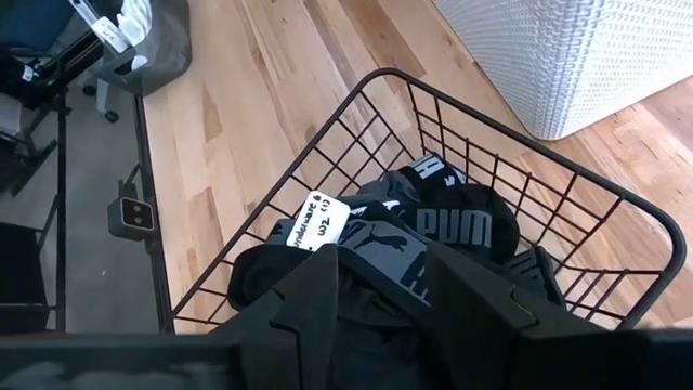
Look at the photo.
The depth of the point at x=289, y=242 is 26 centimetres.
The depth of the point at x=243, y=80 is 51 centimetres.
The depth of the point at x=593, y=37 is 18 centimetres.
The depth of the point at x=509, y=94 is 32 centimetres.
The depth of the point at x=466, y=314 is 8 centimetres.
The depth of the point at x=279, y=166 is 43 centimetres.
